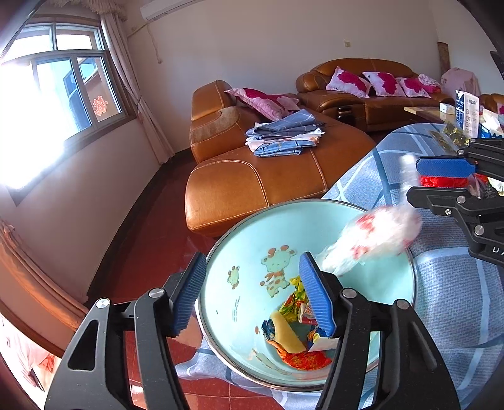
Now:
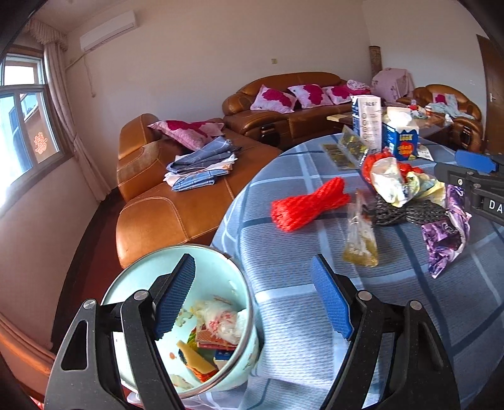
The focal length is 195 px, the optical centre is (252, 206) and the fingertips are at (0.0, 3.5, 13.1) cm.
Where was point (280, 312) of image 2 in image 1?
[446, 271]
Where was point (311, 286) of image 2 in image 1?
[465, 248]
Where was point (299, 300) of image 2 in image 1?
[458, 260]
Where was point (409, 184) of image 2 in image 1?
out of view
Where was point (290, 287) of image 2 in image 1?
[450, 248]
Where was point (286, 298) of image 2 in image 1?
[449, 257]
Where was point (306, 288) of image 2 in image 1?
[462, 250]
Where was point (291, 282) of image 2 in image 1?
[449, 243]
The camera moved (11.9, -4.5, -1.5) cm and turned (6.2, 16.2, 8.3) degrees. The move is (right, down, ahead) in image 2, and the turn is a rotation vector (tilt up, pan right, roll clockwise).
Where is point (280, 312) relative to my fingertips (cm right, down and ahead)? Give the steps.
In image 1: (446, 271)
Lens distortion: too large to triangulate
Estimated depth ≈ 14.9 cm
Right of the camera ≈ 2.4 cm
Down from the camera ≈ 9.1 cm
Offset = (right, down, depth) - fingertips = (2.4, 9.1, 14.9) - (0.0, 3.5, 13.1) = (2.4, 5.6, 1.8) cm
Between the fingers? no
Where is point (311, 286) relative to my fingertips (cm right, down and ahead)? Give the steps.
In image 1: (465, 248)
Lens distortion: too large to triangulate
Estimated depth ≈ 16.1 cm
Right of the camera ≈ 5.3 cm
Down from the camera ≈ 7.2 cm
Offset = (right, down, depth) - fingertips = (5.3, 7.2, 16.1) - (0.0, 3.5, 13.1) = (5.3, 3.7, 3.0) cm
Between the fingers? no
